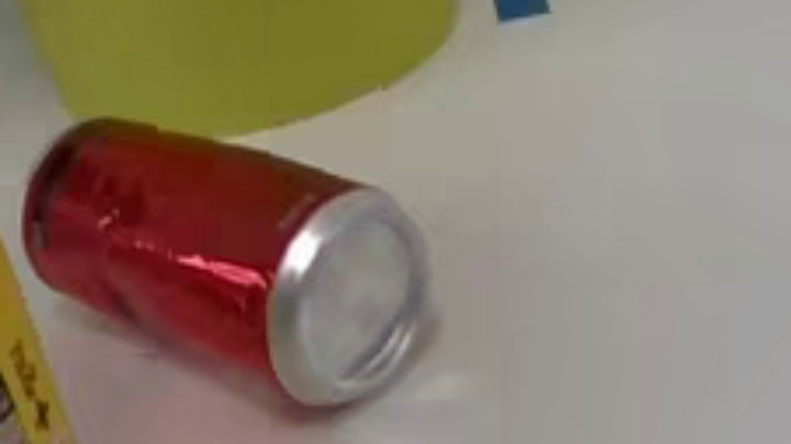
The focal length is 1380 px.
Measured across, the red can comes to 2 inches.
